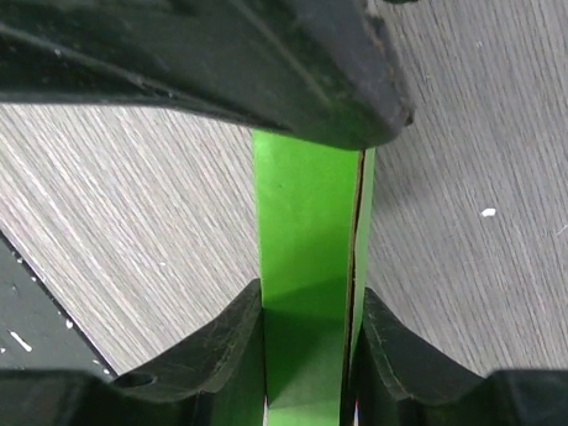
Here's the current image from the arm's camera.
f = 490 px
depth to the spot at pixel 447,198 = 17.9 centimeters
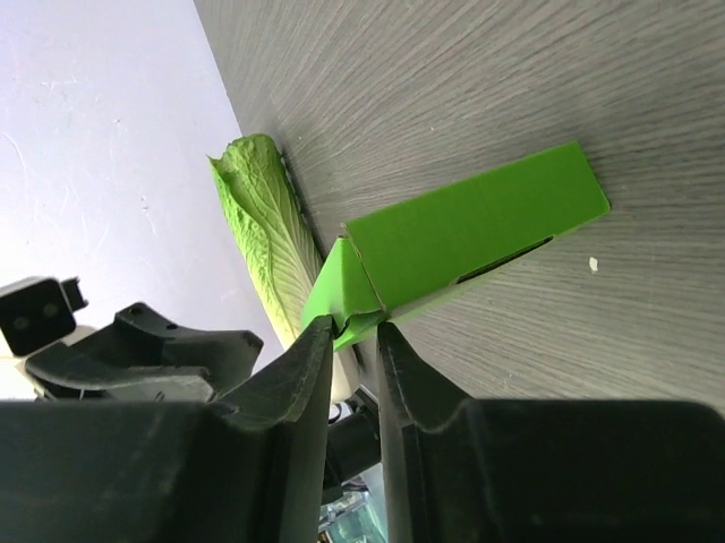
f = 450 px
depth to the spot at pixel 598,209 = 13.0 centimeters
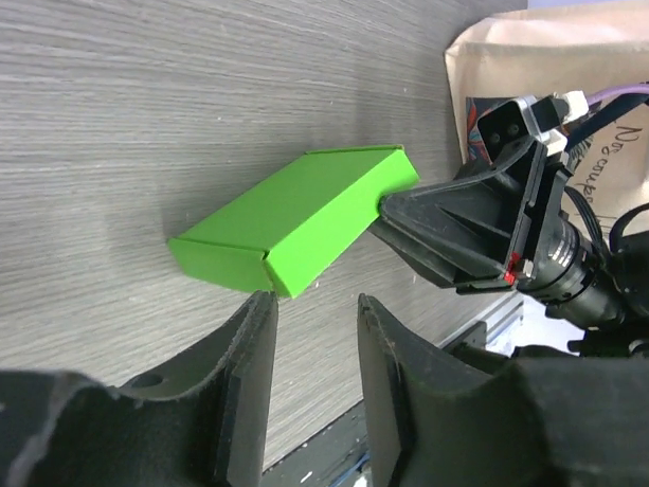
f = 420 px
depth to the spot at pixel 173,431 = 5.0 centimeters
